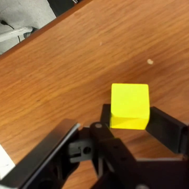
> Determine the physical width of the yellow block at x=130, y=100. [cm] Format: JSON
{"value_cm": 2.9}
